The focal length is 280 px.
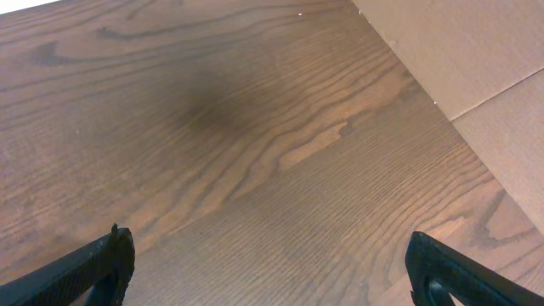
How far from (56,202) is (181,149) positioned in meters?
0.137

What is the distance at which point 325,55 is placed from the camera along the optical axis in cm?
42.0

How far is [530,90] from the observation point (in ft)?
1.079

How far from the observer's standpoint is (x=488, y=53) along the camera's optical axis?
13.68 inches

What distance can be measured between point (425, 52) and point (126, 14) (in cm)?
43.7

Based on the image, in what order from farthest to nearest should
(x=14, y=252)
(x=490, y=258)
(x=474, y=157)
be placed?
(x=474, y=157) > (x=490, y=258) > (x=14, y=252)

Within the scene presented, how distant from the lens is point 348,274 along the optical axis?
315 millimetres

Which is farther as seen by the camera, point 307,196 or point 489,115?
point 489,115

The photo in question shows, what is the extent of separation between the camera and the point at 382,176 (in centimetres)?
36.8

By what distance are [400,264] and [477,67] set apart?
10.95 inches

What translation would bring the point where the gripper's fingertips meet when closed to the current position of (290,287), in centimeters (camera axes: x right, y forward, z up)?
(2.3, 20.4, -11.3)

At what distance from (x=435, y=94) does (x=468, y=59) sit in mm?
70

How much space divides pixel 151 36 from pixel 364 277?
41.2 cm

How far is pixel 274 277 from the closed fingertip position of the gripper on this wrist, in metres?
0.229

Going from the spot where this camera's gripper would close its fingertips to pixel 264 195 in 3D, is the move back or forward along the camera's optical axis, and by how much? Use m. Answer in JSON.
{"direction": "forward", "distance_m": 0.233}

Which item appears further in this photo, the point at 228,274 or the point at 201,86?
the point at 201,86

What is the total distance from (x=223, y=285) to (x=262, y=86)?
0.251m

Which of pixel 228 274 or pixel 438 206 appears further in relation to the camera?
pixel 438 206

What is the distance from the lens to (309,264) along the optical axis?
311mm

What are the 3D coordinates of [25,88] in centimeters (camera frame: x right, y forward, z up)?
(-28.6, 31.9, 7.4)

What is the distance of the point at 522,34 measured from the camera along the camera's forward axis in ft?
1.032

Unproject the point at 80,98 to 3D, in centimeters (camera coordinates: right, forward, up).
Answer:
(-22.7, 32.8, 6.4)

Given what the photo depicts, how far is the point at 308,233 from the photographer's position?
0.322m

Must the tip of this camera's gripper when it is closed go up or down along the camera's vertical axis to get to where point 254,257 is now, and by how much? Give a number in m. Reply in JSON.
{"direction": "down", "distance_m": 0.082}

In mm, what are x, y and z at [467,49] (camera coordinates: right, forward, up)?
(264, 365, 137)

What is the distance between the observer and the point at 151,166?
0.316m

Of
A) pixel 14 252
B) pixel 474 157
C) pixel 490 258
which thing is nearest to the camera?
pixel 14 252
